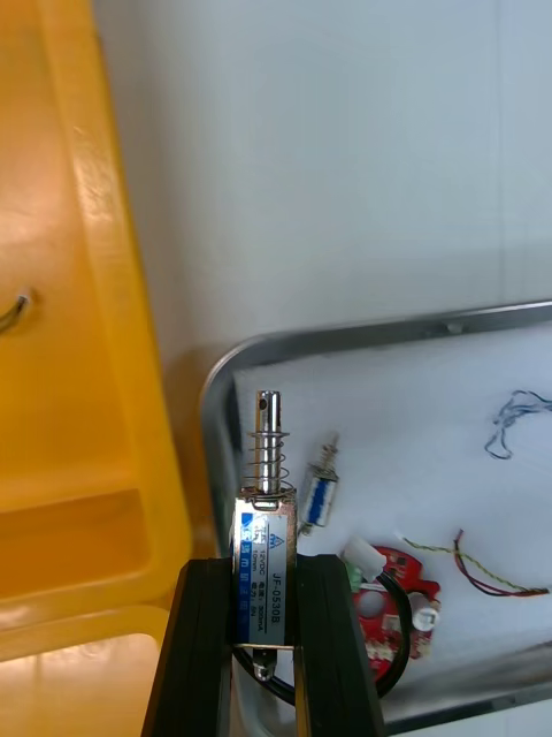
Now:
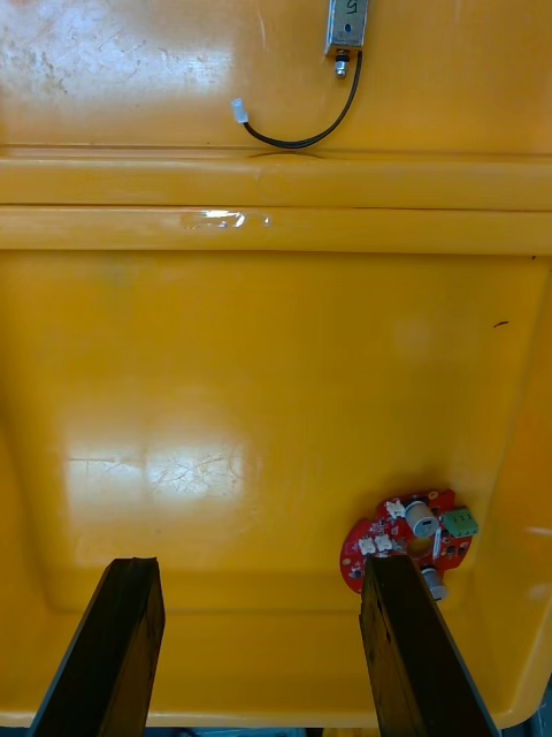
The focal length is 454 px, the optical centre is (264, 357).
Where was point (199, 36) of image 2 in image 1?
out of view
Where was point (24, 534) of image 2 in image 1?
out of view
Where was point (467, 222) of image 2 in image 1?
out of view
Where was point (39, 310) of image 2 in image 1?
out of view
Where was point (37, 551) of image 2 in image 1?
out of view
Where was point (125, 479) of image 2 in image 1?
out of view
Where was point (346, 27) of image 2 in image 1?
out of view
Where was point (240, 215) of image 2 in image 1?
out of view
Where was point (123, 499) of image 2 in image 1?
out of view
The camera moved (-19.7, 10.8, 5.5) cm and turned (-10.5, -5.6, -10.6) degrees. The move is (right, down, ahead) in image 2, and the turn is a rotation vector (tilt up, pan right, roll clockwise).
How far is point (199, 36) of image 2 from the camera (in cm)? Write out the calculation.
Match in image 1: out of view, so can't triangulate
Estimated depth ≈ 19.1 cm
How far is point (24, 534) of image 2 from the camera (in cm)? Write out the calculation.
Match in image 1: out of view, so can't triangulate
Estimated depth ≈ 29.3 cm
